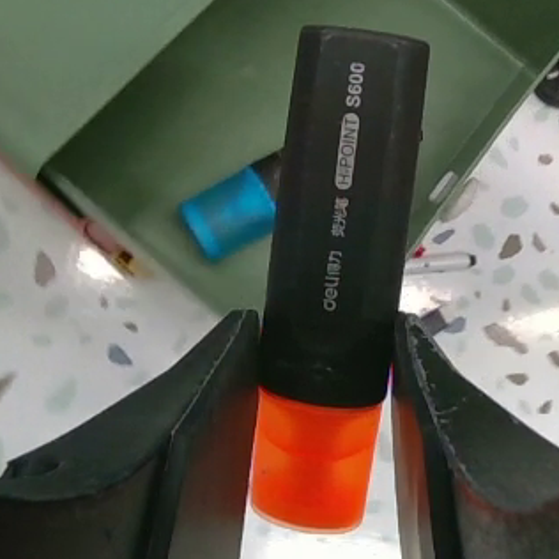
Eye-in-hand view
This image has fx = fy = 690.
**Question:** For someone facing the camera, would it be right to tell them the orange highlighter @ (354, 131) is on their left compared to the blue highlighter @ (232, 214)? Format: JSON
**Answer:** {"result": "yes"}

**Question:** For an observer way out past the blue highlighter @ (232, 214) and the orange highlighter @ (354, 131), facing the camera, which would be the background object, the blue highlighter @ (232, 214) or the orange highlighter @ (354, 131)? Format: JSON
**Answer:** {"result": "the orange highlighter"}

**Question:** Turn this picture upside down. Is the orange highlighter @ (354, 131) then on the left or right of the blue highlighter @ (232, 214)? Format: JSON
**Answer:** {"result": "left"}

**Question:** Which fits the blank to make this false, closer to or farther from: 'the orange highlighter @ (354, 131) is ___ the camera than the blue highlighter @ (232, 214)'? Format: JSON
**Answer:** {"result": "farther from"}

